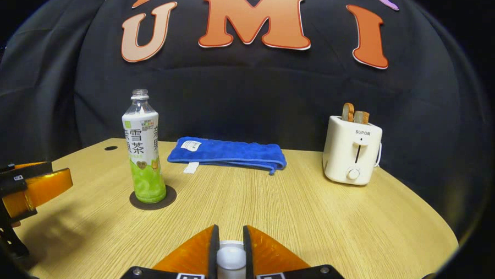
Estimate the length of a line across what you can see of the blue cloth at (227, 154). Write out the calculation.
True size ≈ 34.6 cm
Edge pixels: (172, 150), (285, 160)
Size in pixels = √((285 − 172)² + (160 − 150)²) = 113 px
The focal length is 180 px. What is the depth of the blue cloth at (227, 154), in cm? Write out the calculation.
Depth = focal length × true size / size in pixels = 180 × 34.6 / 113 = 55.1 cm
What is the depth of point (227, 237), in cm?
21.2
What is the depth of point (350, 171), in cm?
33.0
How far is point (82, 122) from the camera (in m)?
0.738
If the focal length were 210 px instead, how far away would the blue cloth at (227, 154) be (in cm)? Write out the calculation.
Depth = focal length × true size / size in pixels = 210 × 34.6 / 113 = 64.3 cm
